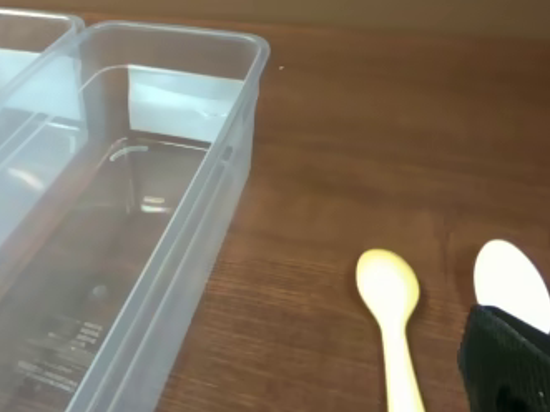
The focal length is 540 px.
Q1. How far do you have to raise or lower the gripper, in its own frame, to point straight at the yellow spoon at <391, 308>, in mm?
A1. In the gripper's own frame, the vertical correction needed to align with the yellow spoon at <391, 308> is 135 millimetres down.

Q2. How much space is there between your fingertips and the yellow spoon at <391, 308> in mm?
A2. Straight-line range from the fingertips to the yellow spoon at <391, 308>: 227 millimetres.

